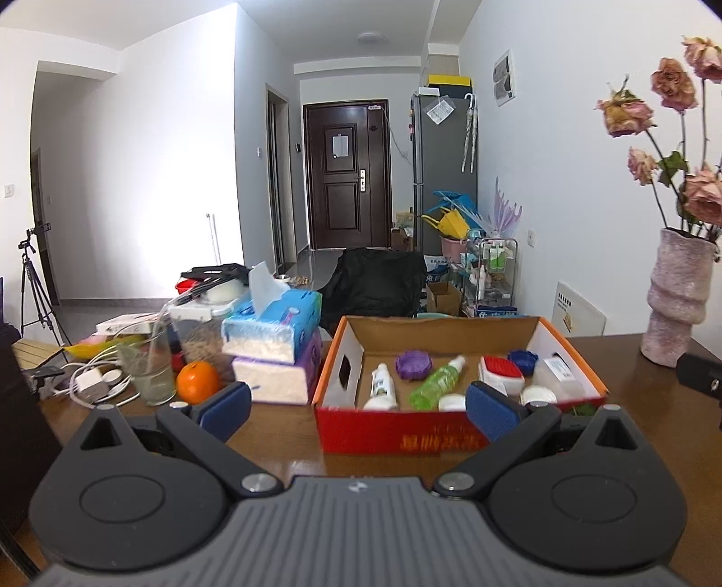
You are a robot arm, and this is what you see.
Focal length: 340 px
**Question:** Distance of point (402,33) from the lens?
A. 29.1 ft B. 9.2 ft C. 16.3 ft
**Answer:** B

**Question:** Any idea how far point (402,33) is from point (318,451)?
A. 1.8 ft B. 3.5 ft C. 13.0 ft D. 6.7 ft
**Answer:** C

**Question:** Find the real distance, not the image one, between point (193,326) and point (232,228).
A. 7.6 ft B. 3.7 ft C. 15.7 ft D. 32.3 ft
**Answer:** A

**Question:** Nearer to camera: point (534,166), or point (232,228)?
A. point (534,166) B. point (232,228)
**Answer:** A

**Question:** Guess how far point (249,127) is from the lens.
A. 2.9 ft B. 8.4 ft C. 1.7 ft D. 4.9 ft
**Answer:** B

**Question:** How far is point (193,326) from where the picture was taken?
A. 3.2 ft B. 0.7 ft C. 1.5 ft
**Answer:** C

